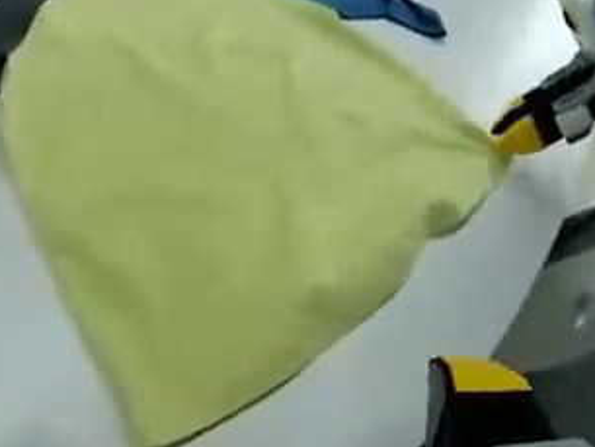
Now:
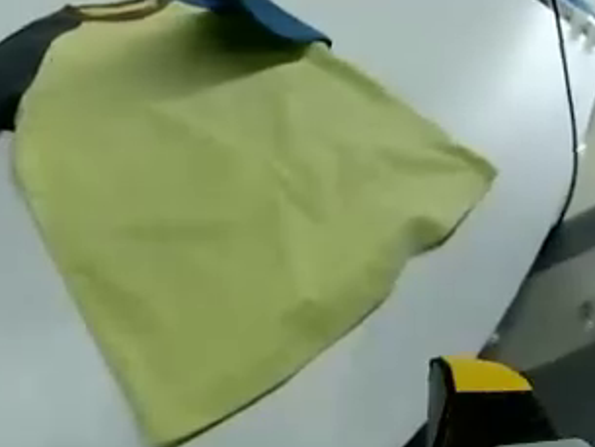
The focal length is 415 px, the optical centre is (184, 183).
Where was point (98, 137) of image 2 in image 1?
[89, 102]
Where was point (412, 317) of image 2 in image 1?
[427, 308]
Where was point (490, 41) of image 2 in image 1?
[501, 24]
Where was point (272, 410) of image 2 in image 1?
[275, 410]
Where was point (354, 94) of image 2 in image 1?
[365, 67]
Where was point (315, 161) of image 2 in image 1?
[324, 134]
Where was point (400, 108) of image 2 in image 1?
[413, 84]
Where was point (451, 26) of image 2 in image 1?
[462, 6]
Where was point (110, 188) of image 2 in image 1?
[100, 157]
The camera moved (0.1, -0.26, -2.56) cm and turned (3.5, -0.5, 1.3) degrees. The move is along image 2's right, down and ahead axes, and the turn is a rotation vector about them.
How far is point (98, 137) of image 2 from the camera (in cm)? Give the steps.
In image 1: (89, 102)
Lens distortion: small
Without the rotation = (89, 102) rotated by (-3.5, 0.5, -1.3) degrees = (92, 130)
Disparity in y = 130 - 137 = -7 px, too small to triangulate
Estimated depth ≈ 29.7 cm
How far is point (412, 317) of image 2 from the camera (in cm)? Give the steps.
In image 1: (427, 308)
Lens distortion: too large to triangulate
Estimated depth ≈ 22.0 cm
